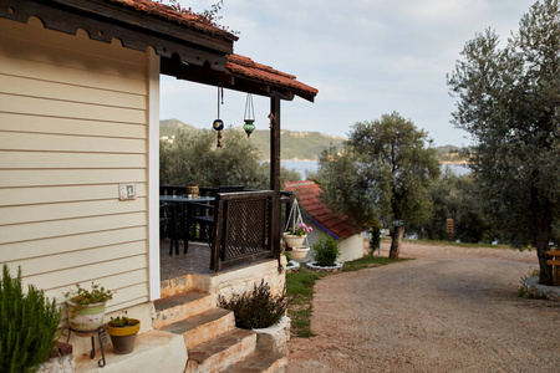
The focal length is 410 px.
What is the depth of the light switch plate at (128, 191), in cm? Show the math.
Opposite edges: (127, 183), (127, 200)
Real size ≈ 16.7 cm
Size in the image = 200 - 183 = 17 px
Distance = focal length * real size / size in the image = 410 * 16.7 / 17 = 402.8 cm
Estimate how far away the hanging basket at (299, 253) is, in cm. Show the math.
Opposite edges: (290, 251), (308, 251)
Real size ≈ 33.0 cm
Size in the image = 308 - 290 = 18 px
Distance = focal length * real size / size in the image = 410 * 33.0 / 18 = 751.7 cm
